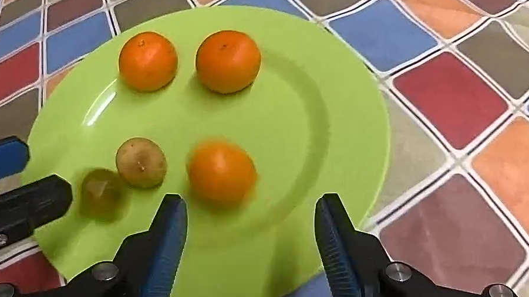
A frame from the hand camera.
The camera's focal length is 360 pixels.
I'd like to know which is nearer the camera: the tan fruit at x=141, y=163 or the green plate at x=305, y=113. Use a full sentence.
Of the tan fruit at x=141, y=163 and the green plate at x=305, y=113, the one in front from the camera's view is the tan fruit.

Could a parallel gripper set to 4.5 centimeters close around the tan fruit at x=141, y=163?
yep

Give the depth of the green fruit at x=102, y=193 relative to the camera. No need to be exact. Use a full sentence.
From where the picture was taken, the green fruit at x=102, y=193 is about 16 centimeters away.

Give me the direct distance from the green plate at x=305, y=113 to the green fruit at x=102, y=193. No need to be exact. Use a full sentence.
The 3D distance between the green plate at x=305, y=113 and the green fruit at x=102, y=193 comes to 12 centimeters.

